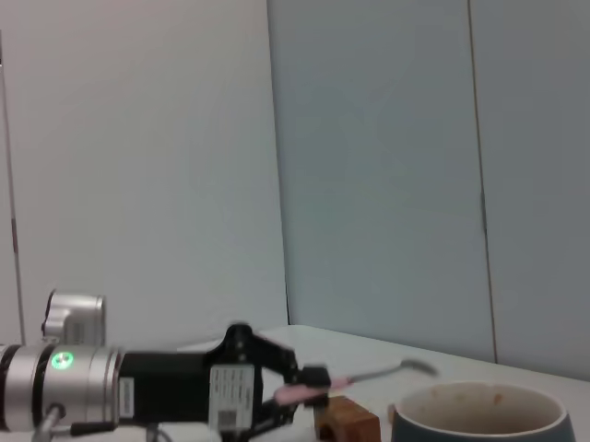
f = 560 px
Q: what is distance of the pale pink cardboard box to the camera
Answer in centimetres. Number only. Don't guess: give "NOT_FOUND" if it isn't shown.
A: NOT_FOUND
